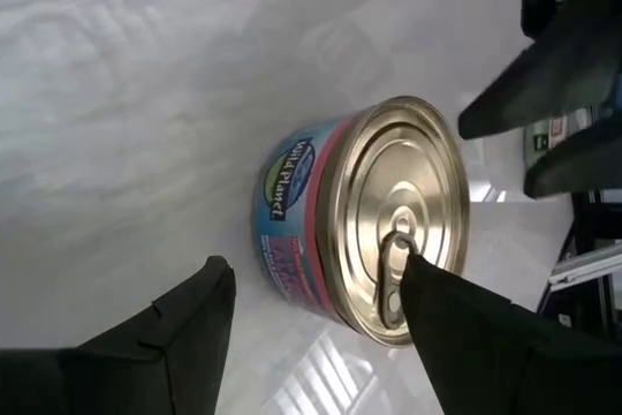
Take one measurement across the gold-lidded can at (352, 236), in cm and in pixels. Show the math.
Actual size ≈ 8.7 cm
Edges: (265, 267), (468, 197)
Size in the image = √((468 − 265)² + (267 − 197)²) = 215 px
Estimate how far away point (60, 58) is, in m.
0.10
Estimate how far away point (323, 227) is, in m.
0.11
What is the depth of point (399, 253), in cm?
12.8
